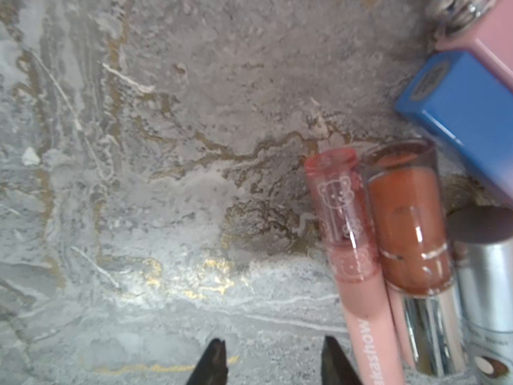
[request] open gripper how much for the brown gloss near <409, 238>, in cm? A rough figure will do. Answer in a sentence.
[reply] To fit around the brown gloss near <409, 238>, the fingers should spread 2 centimetres.
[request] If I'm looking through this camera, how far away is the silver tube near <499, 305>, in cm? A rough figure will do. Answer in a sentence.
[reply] In this image, the depth of the silver tube near <499, 305> is roughly 10 centimetres.
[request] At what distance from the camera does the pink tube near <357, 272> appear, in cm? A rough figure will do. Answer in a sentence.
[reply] The range from the camera to the pink tube near <357, 272> is 10 centimetres.
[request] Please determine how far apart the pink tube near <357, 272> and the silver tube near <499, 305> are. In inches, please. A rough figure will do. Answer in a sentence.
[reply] A straight line from the pink tube near <357, 272> to the silver tube near <499, 305> would be 2 inches long.
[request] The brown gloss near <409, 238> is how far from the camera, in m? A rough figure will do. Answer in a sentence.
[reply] From the viewpoint of this photo, the brown gloss near <409, 238> is 0.10 metres away.
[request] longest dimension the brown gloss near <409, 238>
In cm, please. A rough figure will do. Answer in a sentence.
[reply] Measured end to end, the brown gloss near <409, 238> is approximately 8 centimetres.
